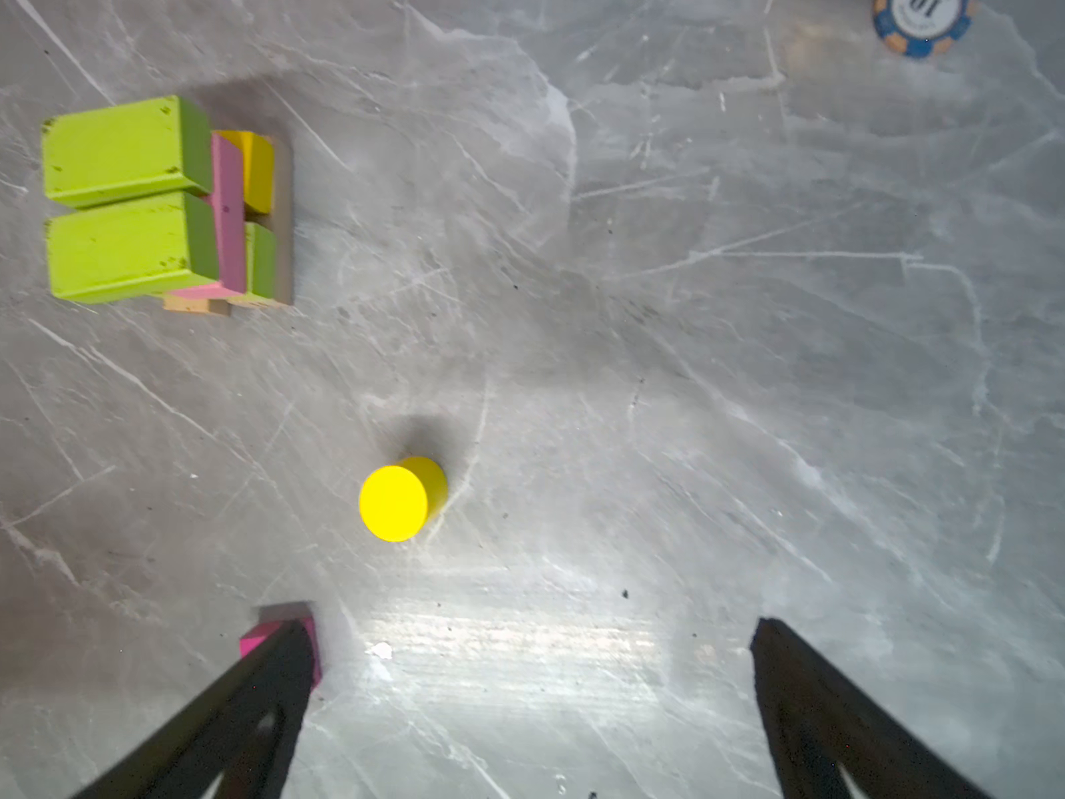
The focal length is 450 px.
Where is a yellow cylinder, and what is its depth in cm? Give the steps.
Pixel: (400, 499)
Endpoints: (375, 471), (428, 520)
Apparent size = √((428 − 375)² + (520 − 471)²) = 72 px
Real size ≈ 3.0 cm
Depth = focal length × real size ÷ apparent size = 450 × 3.0 ÷ 72 = 18.8 cm
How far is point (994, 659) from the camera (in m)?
0.192
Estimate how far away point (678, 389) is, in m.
0.207
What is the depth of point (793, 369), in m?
0.202
